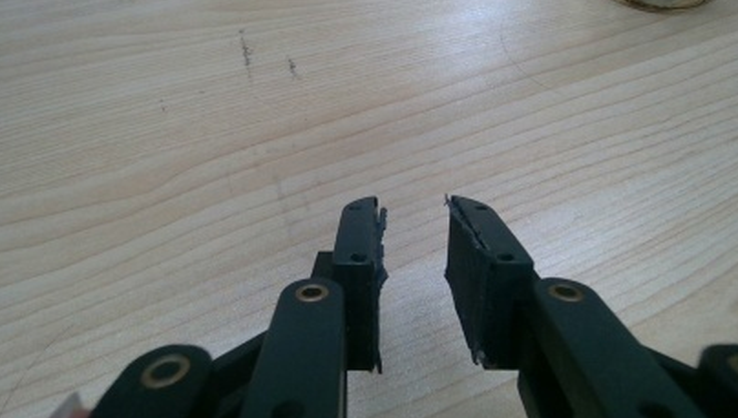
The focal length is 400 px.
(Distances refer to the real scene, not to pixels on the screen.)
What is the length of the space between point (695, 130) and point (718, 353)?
151 millimetres

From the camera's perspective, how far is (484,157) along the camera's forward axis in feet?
0.539

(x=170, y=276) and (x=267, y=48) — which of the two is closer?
(x=170, y=276)

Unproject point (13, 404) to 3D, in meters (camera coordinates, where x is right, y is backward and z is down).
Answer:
(-0.110, -0.123, 0.061)

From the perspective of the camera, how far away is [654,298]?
13.4cm

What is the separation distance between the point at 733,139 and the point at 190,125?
0.235 metres

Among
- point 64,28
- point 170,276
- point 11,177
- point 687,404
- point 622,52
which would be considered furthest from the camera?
point 64,28

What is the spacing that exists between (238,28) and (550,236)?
18.5 centimetres

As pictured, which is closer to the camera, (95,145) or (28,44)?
(95,145)

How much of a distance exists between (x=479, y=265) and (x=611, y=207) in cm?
10.2

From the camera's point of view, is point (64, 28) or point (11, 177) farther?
point (64, 28)

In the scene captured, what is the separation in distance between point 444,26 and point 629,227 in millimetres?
132

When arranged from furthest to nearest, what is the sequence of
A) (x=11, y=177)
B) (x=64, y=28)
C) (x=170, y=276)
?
(x=64, y=28) → (x=11, y=177) → (x=170, y=276)

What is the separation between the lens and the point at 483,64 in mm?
191

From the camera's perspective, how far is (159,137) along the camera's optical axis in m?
0.174

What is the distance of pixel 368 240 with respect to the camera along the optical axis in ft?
0.281

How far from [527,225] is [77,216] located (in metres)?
0.175

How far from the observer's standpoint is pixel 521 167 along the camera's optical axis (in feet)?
0.529

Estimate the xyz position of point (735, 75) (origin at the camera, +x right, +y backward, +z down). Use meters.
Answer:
(0.172, -0.183, -0.063)

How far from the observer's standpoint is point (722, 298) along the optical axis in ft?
0.437

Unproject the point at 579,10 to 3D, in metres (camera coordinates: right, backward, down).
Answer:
(0.114, -0.210, -0.107)

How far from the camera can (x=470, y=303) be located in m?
0.085

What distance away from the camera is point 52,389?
0.409ft
